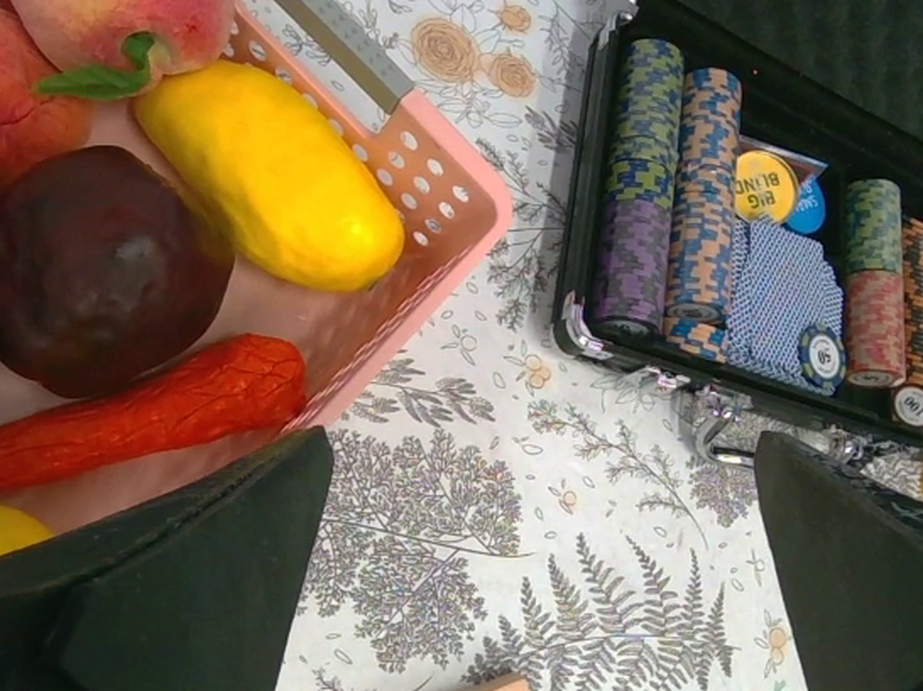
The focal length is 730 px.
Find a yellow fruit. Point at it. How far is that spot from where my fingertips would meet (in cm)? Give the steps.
Where the fingertips would meet: pixel (538, 447), depth ≈ 14.9 cm
Yellow fruit: pixel (271, 171), depth ≈ 28.0 cm
Forward = object depth − fingertip depth = 28.0 − 14.9 = 13.1 cm
Right of the fingertips ≈ -10.6 cm
Down from the fingertips ≈ -9.0 cm
Straight-line distance = √(forward² + right² + down²) = √(13.1² + (-10.6)² + (-9.0)²) = 19.1 cm
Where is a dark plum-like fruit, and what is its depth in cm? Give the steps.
Position in the image: (90, 272)
Edge pixels: (4, 363), (174, 192)
Span in pixels = √((174 − 4)² + (363 − 192)²) = 241 px
Real span ≈ 7.7 cm
Distance = focal length × real span / span in pixels = 730 × 7.7 / 241 = 23.3 cm
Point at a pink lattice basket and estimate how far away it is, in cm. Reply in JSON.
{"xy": [442, 183], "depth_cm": 30.2}
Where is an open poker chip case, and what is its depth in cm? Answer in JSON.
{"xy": [778, 266], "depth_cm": 44.3}
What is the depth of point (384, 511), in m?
0.327
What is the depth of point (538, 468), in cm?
36.7
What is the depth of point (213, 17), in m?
0.261
